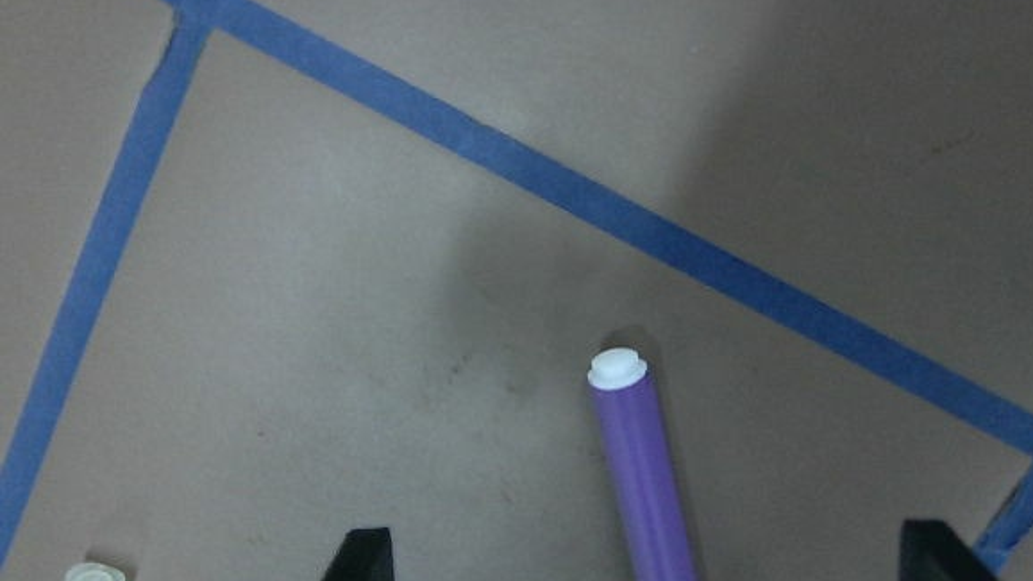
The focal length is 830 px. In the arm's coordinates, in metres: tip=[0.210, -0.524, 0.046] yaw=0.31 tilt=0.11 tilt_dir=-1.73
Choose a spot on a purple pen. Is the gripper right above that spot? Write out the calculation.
Purple pen: pixel (621, 383)
Where the gripper would land: (637, 438)
Offset right in the image: about -0.004 m
Offset up in the image: about 0.015 m
Image right, in the arm's axes = (cos(yaw), sin(yaw)) = (cos(0.31), sin(0.31)) = (0.952, 0.305)
Image up, in the arm's axes = (-sin(yaw), cos(yaw)) = (-0.305, 0.952)
Move = offset right * image right + offset up * image up = -0.004 * (0.952, 0.305) + 0.015 * (-0.305, 0.952) = (-0.008, 0.013) m
Target = tip + move = (0.210, -0.524) + (-0.008, 0.013) = (0.202, -0.511) m
Distance to move = sqrt((-0.008)^2 + 0.013^2) = 0.015 m
Lined up (within 0.02 m)? 0.015 < 0.02, so yes
